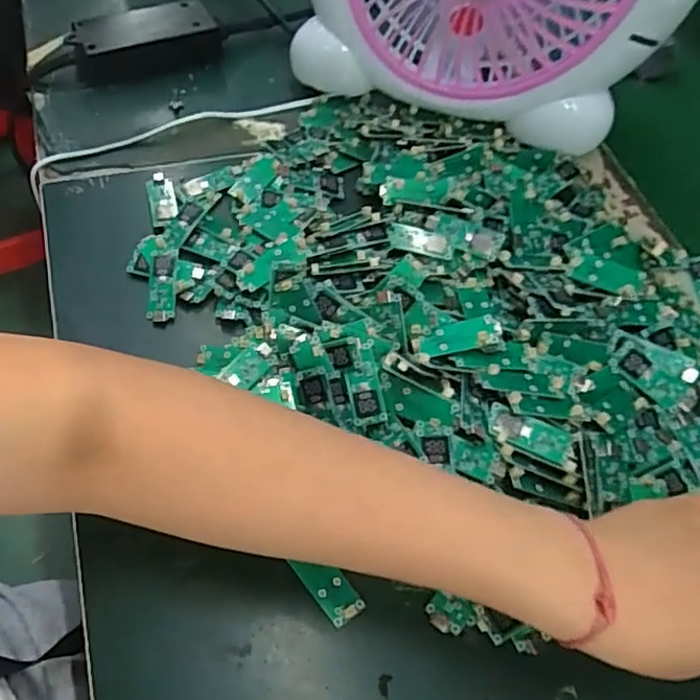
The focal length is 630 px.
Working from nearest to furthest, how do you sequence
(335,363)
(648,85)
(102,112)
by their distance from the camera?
(335,363)
(102,112)
(648,85)

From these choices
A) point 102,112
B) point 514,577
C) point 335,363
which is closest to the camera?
point 514,577

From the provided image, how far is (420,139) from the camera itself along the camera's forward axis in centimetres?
50.7

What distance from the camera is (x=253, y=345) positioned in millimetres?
384

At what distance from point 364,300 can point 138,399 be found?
7.70 inches

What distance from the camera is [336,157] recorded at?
0.492 m

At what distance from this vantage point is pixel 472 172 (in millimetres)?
494

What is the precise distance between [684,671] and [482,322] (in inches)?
7.55

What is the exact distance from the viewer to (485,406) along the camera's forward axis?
37.7 centimetres

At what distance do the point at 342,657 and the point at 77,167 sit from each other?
38.4cm

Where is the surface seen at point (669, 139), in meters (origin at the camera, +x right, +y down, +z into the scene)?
(0.289, -0.196, 0.661)

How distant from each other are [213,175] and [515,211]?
0.213 metres

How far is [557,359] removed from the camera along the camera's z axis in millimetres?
407

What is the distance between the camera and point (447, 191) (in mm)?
459

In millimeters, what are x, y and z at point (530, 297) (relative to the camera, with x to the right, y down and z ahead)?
(106, -32, 416)

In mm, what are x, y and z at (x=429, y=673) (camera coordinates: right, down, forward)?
(36, 159, 314)

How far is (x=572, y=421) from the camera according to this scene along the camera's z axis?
1.247 feet

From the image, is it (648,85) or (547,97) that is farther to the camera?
(648,85)

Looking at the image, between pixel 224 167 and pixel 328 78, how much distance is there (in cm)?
12.3

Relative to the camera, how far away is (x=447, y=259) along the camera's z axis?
1.455 feet

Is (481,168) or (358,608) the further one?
(481,168)

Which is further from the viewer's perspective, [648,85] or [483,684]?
[648,85]

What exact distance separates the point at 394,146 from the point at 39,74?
298mm
